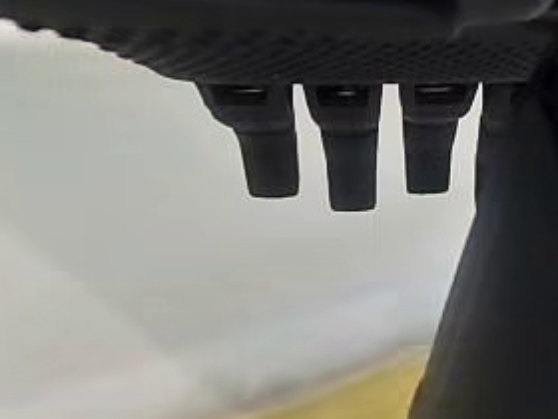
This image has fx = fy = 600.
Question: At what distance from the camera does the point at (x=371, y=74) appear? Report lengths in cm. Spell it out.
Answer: Nine centimetres.

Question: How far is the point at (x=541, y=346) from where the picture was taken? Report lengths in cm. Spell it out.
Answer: Six centimetres.

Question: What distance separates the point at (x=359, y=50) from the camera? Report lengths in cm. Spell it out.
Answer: Eight centimetres.

